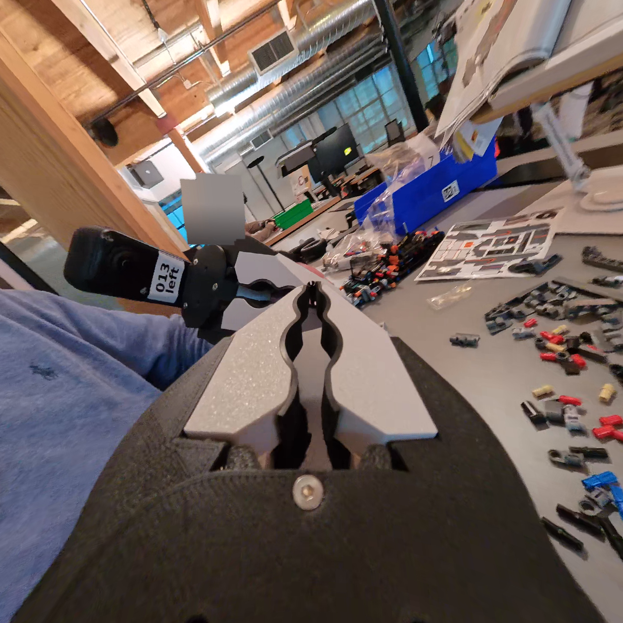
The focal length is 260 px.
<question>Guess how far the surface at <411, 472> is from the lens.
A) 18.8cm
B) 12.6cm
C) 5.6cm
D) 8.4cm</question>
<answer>C</answer>
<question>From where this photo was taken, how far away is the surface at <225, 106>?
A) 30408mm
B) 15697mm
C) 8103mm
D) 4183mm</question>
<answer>D</answer>
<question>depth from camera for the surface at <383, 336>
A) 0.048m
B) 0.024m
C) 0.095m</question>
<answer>C</answer>
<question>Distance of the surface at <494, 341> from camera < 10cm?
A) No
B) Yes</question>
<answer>A</answer>
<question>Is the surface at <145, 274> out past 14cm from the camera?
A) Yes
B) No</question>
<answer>A</answer>
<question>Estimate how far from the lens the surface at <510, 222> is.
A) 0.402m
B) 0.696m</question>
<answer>A</answer>
